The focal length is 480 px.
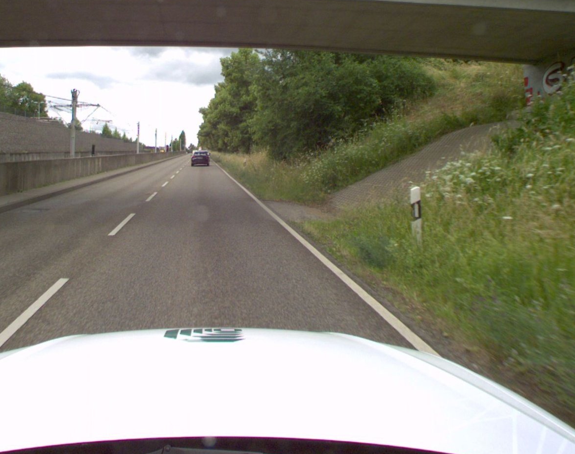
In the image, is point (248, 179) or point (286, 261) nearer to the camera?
point (286, 261)

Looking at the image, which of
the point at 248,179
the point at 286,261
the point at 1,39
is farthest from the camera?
the point at 248,179

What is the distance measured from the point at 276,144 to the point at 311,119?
2593 millimetres

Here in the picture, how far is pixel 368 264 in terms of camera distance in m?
6.73

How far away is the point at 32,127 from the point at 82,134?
61.8ft

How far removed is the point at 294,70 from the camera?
21647mm

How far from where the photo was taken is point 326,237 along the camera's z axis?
28.0 feet

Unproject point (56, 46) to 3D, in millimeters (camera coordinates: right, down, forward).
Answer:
(-7314, -5554, 13433)

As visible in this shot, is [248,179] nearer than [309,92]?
No

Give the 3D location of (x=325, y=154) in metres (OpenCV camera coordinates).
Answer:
(1.40, -2.90, 19.48)

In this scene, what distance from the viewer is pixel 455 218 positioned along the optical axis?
6.24 metres

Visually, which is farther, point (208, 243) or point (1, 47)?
point (1, 47)

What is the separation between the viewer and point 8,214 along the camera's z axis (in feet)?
35.3

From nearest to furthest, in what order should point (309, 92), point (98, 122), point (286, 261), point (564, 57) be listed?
1. point (286, 261)
2. point (564, 57)
3. point (309, 92)
4. point (98, 122)

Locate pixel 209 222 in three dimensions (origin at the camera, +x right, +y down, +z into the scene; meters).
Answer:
(-1.67, -0.09, 9.99)

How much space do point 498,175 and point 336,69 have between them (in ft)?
50.3

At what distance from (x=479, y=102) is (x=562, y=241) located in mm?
13962

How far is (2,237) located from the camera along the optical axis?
312 inches

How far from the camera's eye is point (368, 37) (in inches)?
541

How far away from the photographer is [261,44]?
47.0 feet

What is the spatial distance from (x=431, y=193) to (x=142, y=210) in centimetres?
708

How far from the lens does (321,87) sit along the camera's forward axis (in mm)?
19414

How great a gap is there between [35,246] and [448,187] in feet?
21.7
